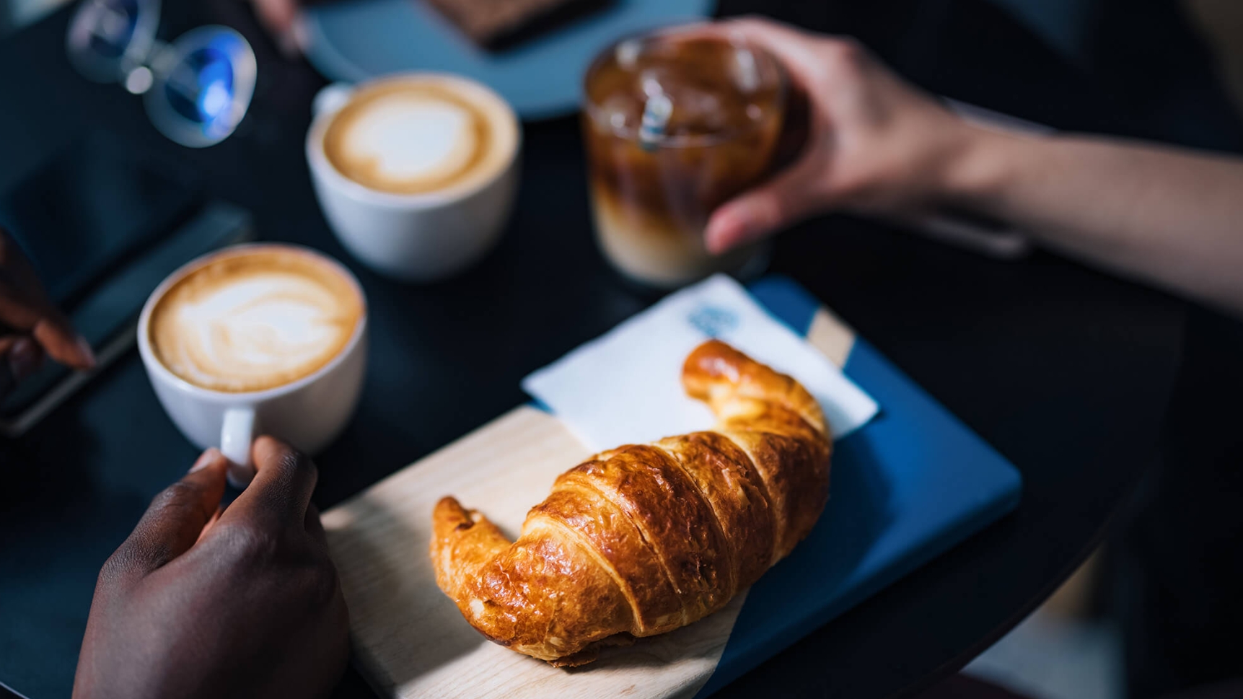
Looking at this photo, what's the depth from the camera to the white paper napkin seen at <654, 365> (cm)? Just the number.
53.7
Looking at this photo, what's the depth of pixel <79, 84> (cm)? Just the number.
69.7
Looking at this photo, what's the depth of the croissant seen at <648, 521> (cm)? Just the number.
43.0
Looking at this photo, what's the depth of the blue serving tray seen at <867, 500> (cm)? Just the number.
49.3
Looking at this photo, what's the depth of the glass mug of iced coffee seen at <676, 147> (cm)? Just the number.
53.8
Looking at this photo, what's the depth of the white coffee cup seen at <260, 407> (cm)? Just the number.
47.9
